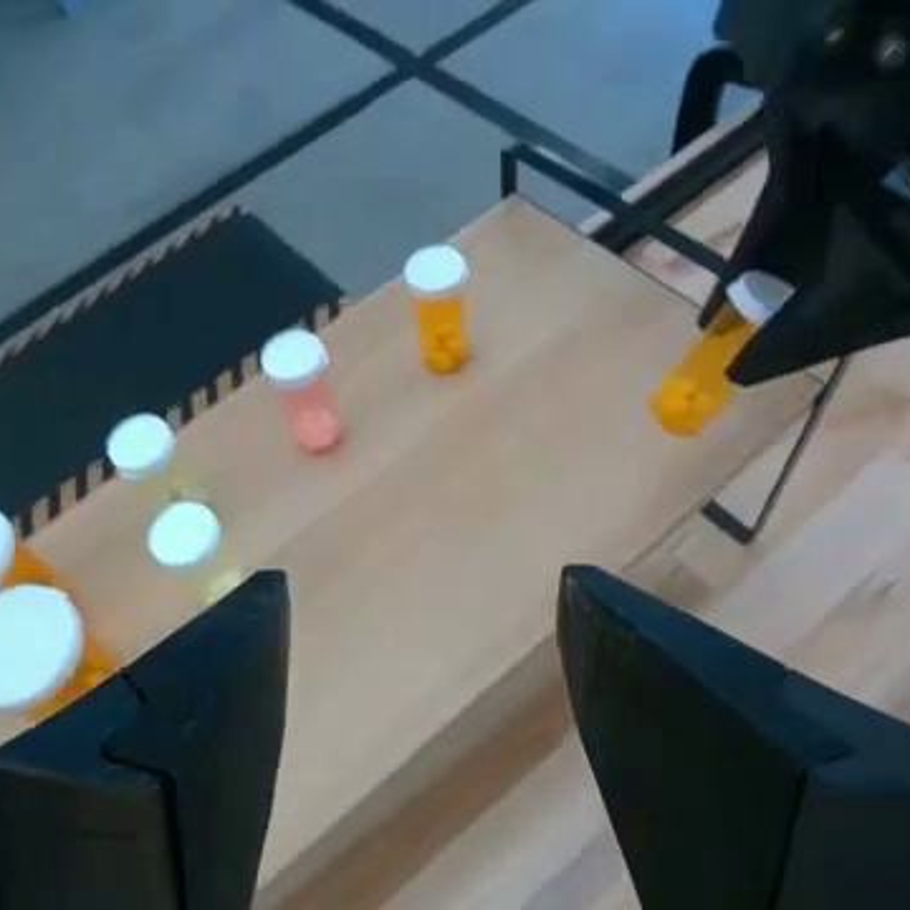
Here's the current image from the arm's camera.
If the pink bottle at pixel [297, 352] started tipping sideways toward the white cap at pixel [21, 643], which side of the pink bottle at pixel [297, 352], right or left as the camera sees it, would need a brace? left
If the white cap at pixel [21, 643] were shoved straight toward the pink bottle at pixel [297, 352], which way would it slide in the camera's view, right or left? right
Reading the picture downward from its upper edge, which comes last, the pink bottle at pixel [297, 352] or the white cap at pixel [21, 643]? the white cap
